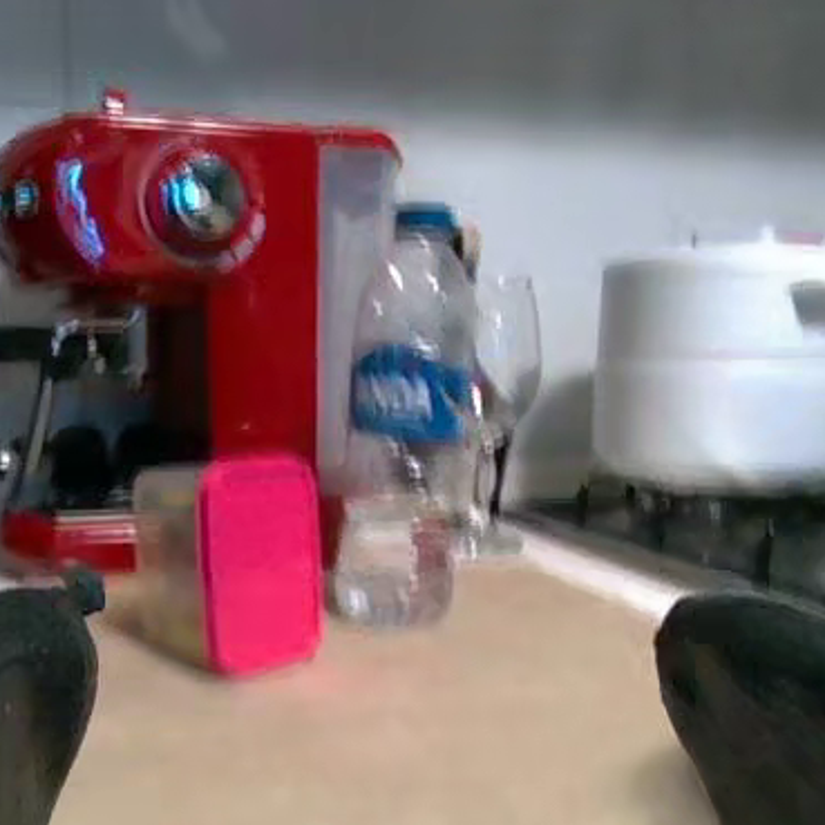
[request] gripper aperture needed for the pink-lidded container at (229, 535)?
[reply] Probably around 3.0 in.
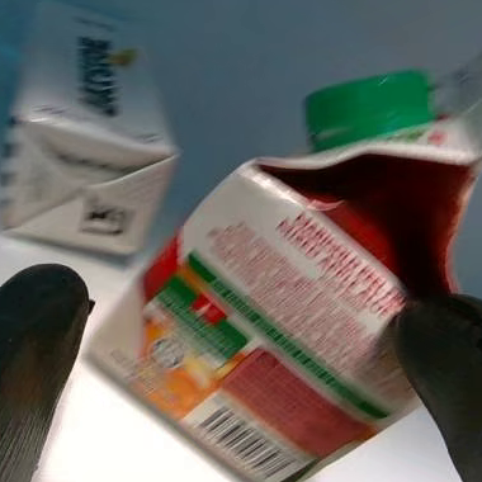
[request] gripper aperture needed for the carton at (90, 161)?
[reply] Probably around 1.6 in.
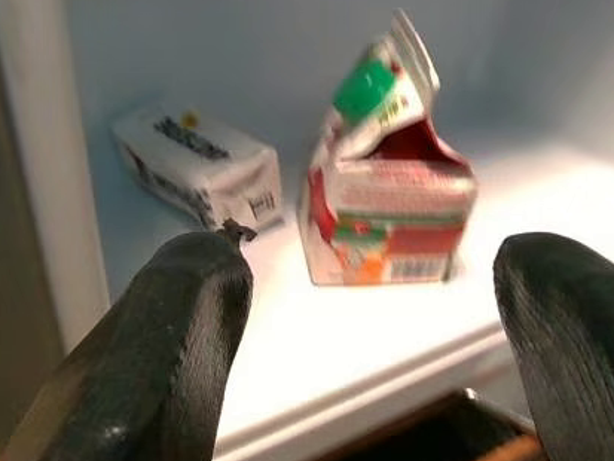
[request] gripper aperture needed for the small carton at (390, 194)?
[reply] Probably around 2.9 in.
